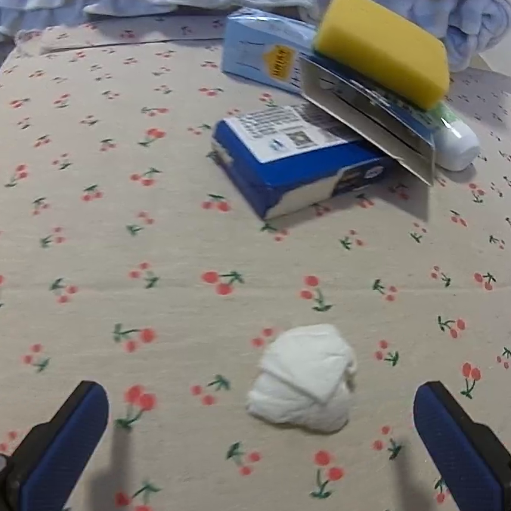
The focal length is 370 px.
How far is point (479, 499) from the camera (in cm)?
6.4
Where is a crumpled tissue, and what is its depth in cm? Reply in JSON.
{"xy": [305, 379], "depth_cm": 12.3}
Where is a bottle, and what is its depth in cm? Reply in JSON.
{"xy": [454, 138], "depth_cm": 21.6}
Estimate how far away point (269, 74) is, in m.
0.246
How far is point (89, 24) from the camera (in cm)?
26.5
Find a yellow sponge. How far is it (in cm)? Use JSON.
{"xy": [383, 48], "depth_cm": 17.3}
